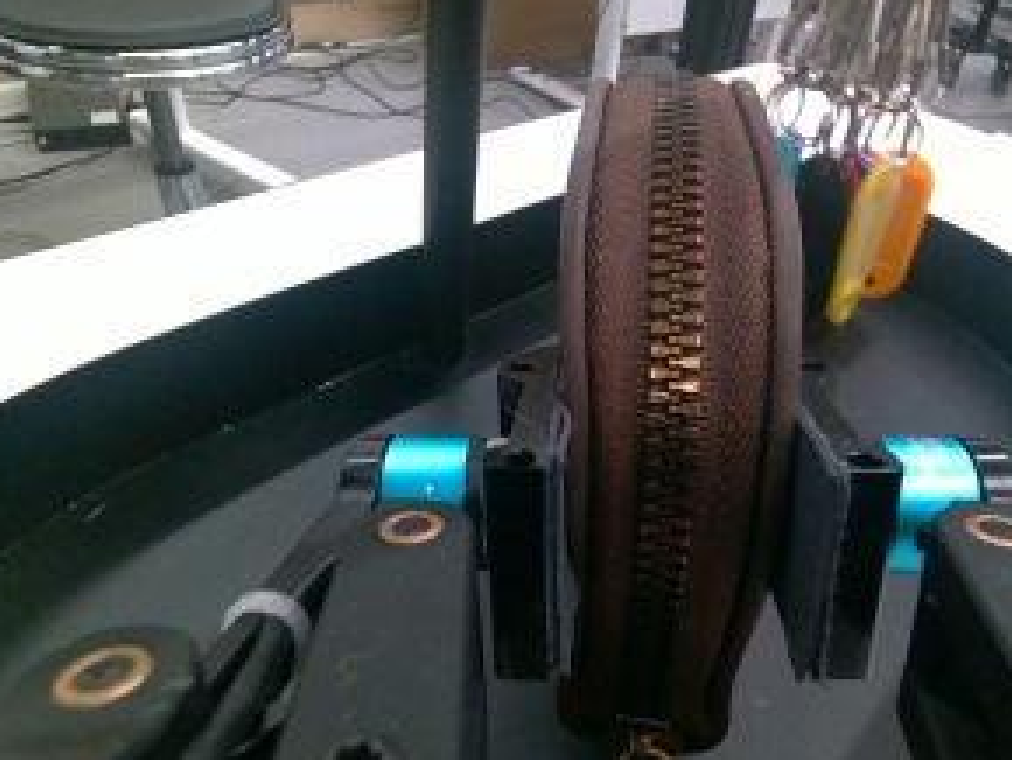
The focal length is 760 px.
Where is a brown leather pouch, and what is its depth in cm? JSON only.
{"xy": [681, 246], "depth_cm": 8.7}
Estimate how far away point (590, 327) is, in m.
0.088
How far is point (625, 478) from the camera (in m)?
0.087
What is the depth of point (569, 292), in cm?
8.9
